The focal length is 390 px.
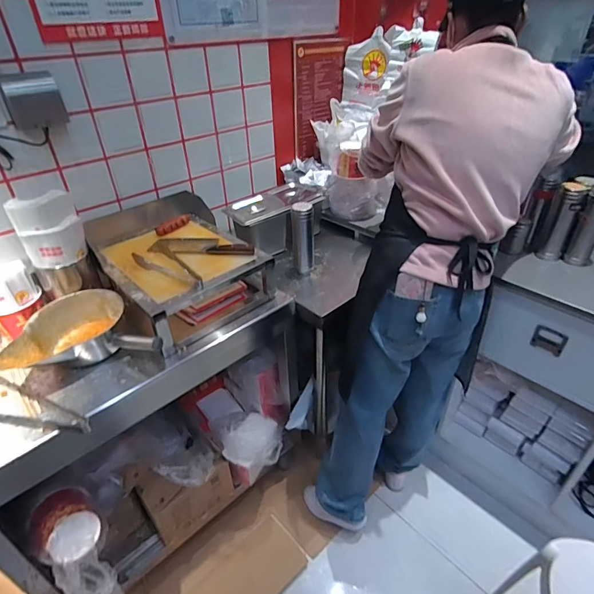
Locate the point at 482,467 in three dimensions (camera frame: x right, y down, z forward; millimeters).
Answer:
(648, 596, 1378)

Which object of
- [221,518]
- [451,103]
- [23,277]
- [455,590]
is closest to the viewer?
[451,103]

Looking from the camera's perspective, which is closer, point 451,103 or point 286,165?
point 451,103

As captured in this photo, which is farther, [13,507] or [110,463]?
[110,463]

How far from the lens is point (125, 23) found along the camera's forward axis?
0.946 meters

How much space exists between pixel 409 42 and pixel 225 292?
984mm

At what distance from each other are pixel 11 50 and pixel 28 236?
1.278ft

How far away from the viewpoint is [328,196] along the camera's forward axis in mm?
1330

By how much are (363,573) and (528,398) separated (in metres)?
0.754

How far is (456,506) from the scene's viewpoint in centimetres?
137.1

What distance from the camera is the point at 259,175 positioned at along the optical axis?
1423 mm

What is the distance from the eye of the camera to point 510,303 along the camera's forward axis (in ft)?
3.386

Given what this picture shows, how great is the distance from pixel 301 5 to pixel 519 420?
1.513 metres

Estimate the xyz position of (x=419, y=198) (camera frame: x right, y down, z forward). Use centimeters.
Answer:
(26.1, -21.0, 83.7)

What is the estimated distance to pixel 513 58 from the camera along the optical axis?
0.779 metres

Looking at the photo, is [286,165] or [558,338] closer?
[558,338]

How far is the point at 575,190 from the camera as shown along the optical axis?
0.980m

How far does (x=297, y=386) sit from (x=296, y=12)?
3.862ft

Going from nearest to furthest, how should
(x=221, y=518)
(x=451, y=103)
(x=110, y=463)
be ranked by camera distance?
(x=451, y=103) → (x=110, y=463) → (x=221, y=518)

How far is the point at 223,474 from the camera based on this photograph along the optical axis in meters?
1.151

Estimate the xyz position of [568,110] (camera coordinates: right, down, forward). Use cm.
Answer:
(57.1, -39.3, 82.8)

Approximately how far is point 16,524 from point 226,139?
128.7 cm

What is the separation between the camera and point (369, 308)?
0.948 metres
